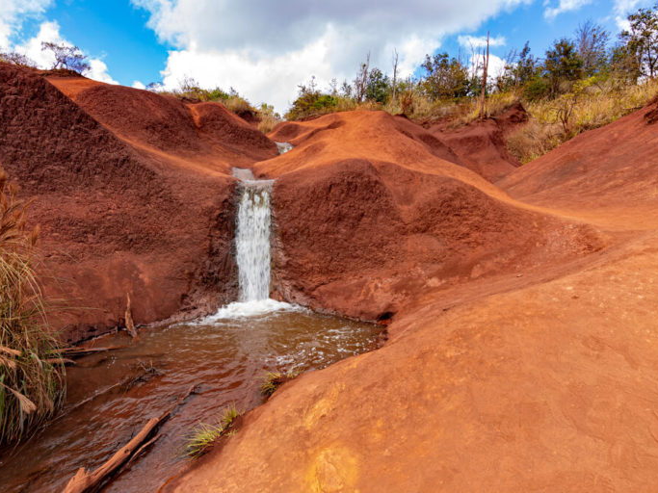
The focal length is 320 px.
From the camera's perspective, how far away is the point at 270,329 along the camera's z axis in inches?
189

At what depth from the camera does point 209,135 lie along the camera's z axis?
10.9m

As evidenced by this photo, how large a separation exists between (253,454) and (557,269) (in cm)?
379

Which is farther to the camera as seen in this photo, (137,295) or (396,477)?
(137,295)

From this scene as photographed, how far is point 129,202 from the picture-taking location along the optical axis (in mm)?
5604

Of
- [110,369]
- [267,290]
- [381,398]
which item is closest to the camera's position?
[381,398]

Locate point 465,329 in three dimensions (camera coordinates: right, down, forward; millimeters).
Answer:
(959, 587, 2316)

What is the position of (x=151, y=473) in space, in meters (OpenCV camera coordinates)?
(-1.25, 1.60, 2.21)

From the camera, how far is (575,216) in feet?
19.4

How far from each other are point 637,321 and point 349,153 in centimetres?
650

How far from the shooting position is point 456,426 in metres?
1.68

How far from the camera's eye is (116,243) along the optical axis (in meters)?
5.16

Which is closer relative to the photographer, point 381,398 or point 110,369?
point 381,398

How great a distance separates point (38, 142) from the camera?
5.12 meters

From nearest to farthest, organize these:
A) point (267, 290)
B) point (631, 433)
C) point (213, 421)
1. point (631, 433)
2. point (213, 421)
3. point (267, 290)

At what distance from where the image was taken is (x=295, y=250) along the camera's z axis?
6.12m

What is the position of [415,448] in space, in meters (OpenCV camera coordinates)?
(0.43, 1.02, 1.64)

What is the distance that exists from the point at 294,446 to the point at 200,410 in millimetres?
1451

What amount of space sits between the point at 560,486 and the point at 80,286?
17.9ft

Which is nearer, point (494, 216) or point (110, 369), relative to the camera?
point (110, 369)

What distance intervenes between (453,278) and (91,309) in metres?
5.43

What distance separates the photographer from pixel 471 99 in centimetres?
1962

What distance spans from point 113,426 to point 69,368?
1.24 m
